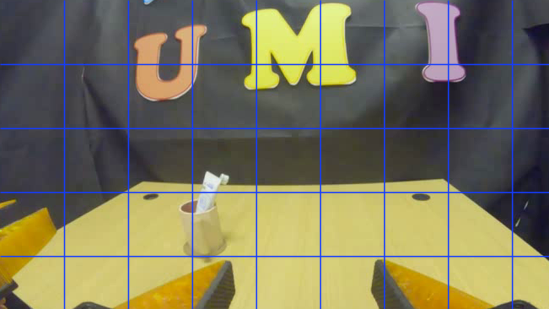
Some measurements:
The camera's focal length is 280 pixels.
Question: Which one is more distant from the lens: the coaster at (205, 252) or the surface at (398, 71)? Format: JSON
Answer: {"estimate": "surface at (398, 71)"}

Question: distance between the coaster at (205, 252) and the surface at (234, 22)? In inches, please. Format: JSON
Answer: {"estimate_in": 31.7}

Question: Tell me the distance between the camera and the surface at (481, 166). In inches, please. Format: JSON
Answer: {"estimate_in": 27.2}

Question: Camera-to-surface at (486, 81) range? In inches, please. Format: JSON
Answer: {"estimate_in": 24.5}

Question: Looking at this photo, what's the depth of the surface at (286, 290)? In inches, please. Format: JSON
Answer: {"estimate_in": 15.1}

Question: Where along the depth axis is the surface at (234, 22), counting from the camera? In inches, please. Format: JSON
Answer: {"estimate_in": 32.5}

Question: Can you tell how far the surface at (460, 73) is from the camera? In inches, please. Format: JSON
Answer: {"estimate_in": 25.1}

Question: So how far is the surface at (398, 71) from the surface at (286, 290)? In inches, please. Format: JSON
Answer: {"estimate_in": 28.1}

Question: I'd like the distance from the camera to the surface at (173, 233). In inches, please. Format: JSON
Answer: {"estimate_in": 23.3}

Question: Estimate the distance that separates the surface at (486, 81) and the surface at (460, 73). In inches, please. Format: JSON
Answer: {"estimate_in": 4.0}

